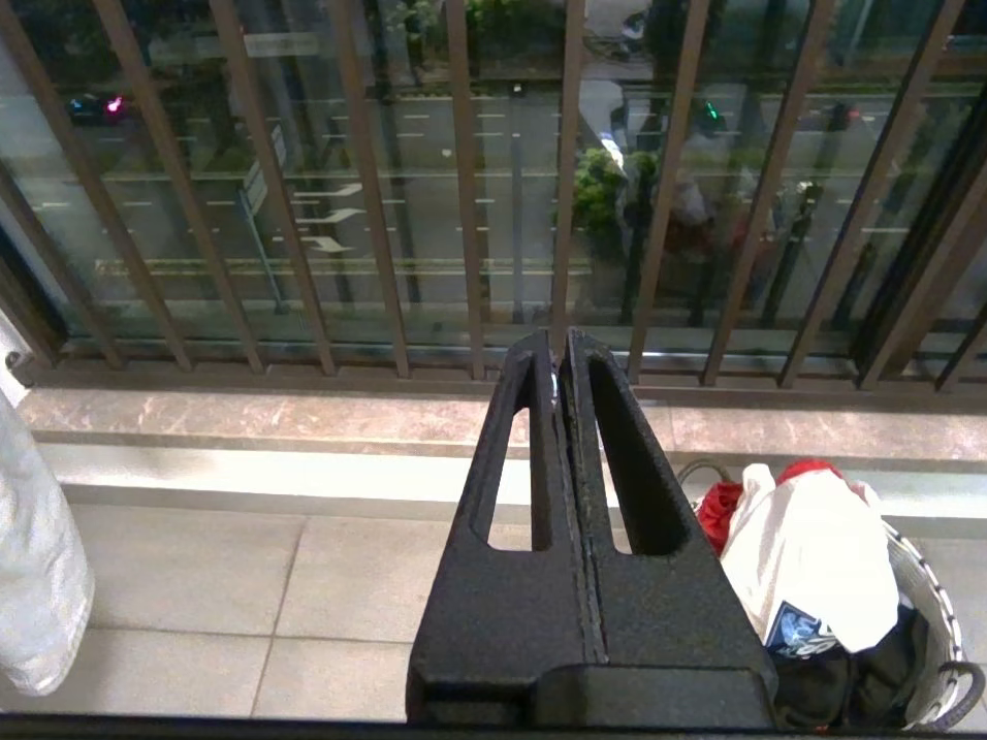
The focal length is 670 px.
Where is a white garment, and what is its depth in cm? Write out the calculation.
Location: (805, 560)
Opposite edges: (801, 475), (816, 652)
Apparent size = sqrt((816 - 801)**2 + (652 - 475)**2) = 178 px
True size ~ 20.9 cm
Distance from the camera = focal length * true size / apparent size = 670 * 20.9 / 178 = 78.7 cm
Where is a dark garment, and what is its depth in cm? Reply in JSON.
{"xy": [847, 693], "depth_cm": 80.8}
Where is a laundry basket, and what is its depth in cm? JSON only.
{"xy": [937, 705], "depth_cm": 76.8}
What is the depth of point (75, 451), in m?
1.258
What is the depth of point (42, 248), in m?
1.001
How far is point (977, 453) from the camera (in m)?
1.074
